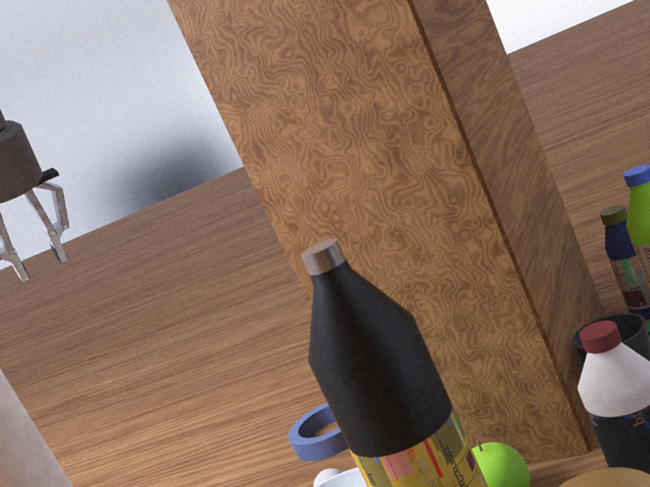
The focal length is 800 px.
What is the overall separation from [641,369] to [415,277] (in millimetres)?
215

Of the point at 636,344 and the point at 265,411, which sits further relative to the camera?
the point at 265,411

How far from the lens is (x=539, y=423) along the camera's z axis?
76.2 cm

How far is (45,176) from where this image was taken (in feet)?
2.813

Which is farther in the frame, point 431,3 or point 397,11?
point 431,3

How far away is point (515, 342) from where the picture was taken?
2.429 ft

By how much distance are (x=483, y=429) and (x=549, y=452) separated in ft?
0.213

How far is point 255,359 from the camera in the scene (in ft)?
4.748

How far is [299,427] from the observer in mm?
1030

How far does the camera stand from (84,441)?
1423mm

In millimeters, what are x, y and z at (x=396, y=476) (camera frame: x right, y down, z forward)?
(53, 173, 593)

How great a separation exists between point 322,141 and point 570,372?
12.85 inches

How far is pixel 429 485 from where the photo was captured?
59.2 cm

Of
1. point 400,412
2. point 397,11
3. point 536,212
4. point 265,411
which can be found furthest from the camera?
point 265,411

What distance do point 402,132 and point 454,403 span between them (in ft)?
0.901

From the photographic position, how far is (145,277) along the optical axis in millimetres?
2824

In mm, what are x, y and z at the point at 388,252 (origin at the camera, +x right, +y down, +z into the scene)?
(60, 9, 751)
